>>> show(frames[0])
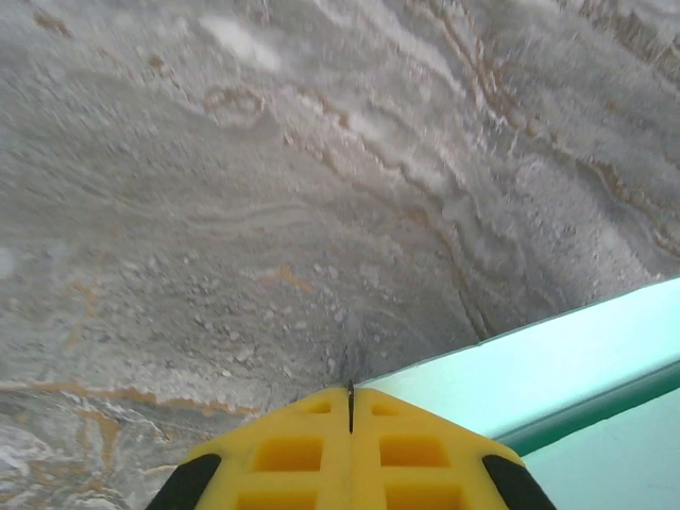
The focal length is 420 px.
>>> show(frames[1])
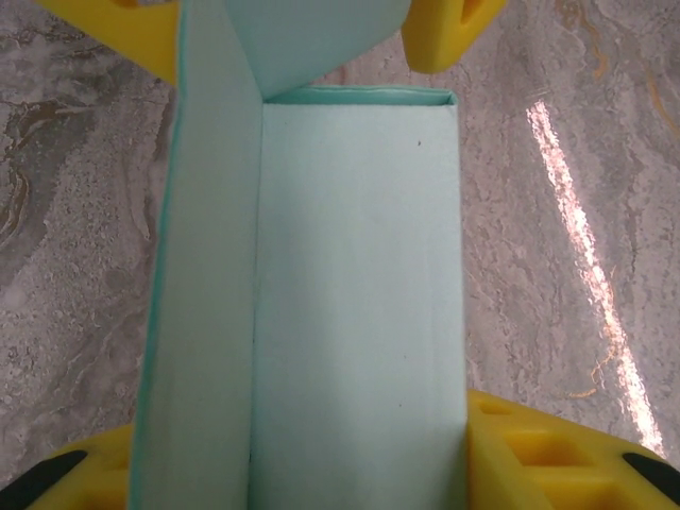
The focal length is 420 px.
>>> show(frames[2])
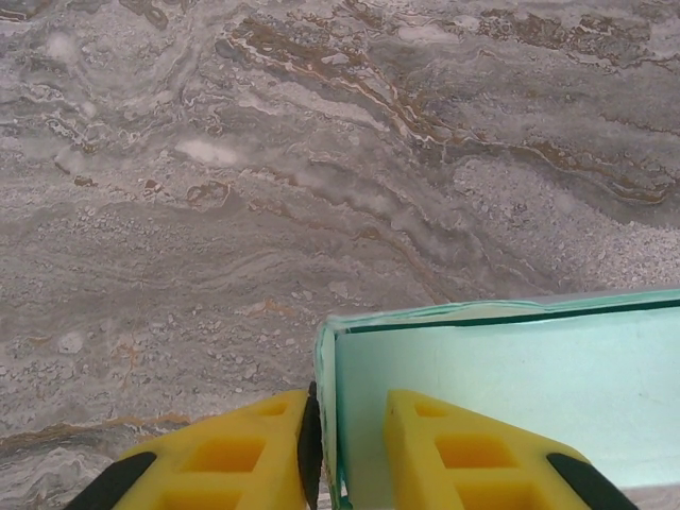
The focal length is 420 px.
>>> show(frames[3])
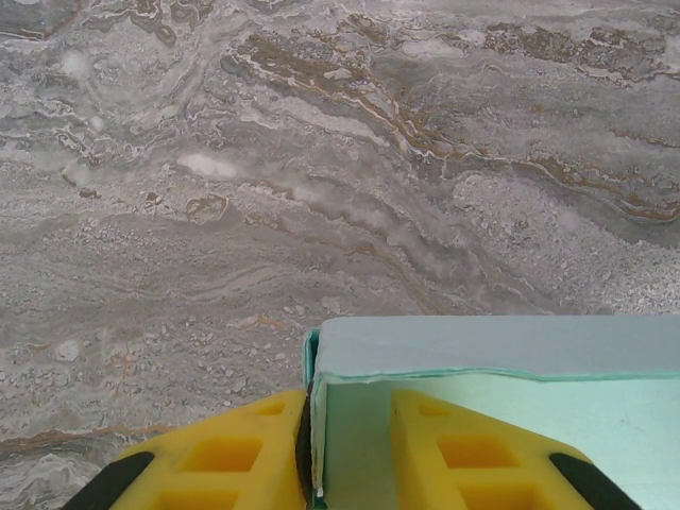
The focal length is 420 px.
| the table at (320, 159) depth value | 9 inches |
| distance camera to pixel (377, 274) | 8 inches |
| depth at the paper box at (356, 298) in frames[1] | 3 inches |
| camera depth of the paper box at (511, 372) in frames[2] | 4 inches |
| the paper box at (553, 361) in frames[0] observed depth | 5 inches |
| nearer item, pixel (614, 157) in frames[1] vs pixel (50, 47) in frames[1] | pixel (614, 157) in frames[1] |
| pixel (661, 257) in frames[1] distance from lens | 6 inches |
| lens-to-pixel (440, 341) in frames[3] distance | 3 inches |
